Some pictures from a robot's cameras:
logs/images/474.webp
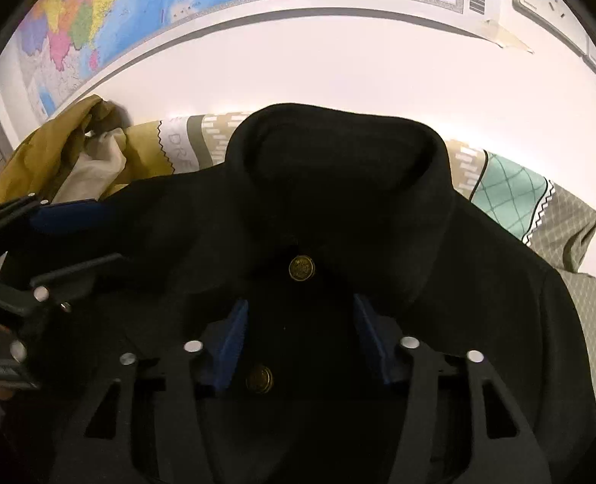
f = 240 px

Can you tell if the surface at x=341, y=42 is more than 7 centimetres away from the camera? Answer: Yes
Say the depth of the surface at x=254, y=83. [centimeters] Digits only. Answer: 16.4
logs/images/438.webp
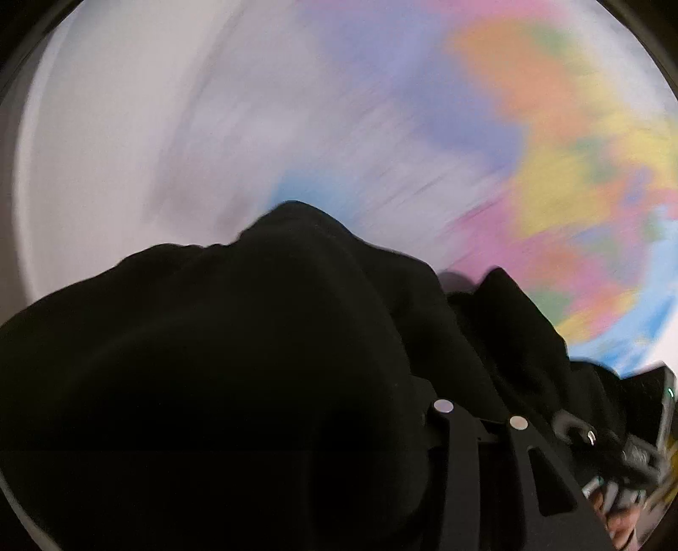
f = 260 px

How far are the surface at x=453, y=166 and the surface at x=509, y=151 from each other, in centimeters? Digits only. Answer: 6.6
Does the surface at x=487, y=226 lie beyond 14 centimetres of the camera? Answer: Yes
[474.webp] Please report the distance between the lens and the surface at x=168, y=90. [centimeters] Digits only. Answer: 18.3
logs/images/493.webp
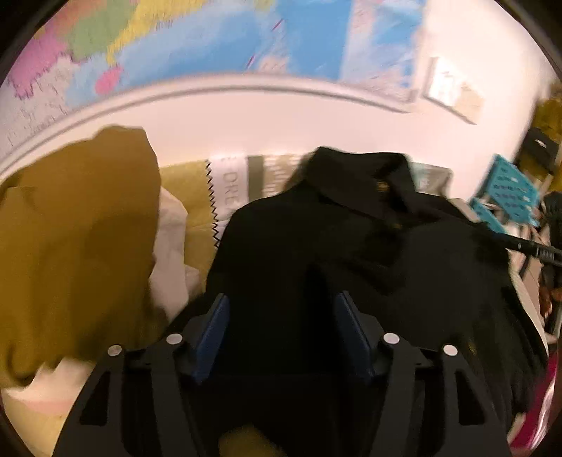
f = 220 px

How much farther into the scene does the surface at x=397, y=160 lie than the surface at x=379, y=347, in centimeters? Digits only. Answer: 23.8
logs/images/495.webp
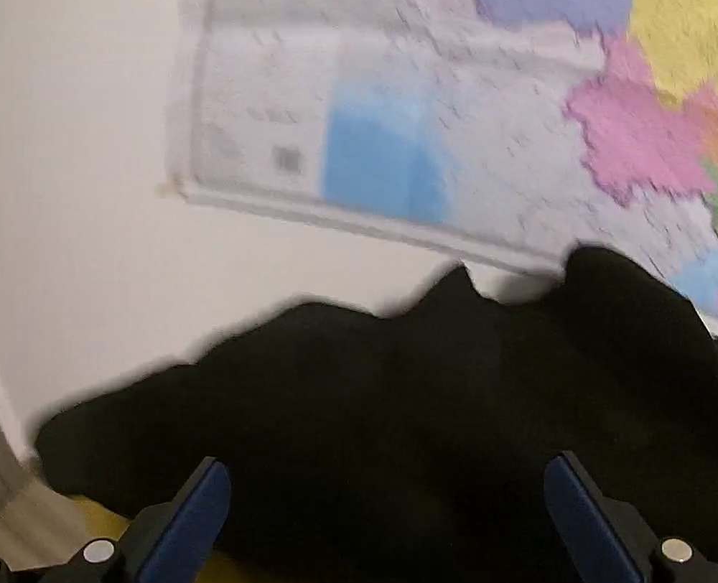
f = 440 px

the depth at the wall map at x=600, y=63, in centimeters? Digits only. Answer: 24.9
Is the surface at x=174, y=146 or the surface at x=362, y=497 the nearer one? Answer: surface at x=362, y=497
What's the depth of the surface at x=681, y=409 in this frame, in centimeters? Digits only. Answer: 14.6
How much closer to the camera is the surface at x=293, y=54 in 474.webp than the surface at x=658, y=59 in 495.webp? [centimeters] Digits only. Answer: 9.2
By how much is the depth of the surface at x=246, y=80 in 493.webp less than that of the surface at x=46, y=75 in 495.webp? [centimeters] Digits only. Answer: 22.9
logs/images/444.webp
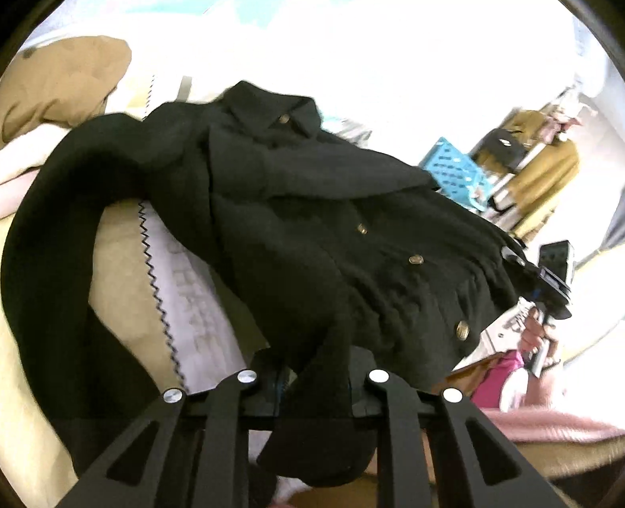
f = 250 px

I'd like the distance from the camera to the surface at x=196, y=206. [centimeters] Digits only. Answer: 17.2
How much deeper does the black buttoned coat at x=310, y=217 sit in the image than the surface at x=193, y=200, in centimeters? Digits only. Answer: 7.1
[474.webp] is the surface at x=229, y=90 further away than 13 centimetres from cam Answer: Yes
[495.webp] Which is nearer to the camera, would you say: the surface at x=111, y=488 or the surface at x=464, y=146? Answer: surface at x=111, y=488
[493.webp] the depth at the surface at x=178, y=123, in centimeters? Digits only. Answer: 22.0
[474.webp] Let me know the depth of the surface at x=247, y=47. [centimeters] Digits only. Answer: 13.9
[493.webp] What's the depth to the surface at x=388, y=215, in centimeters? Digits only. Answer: 25.9
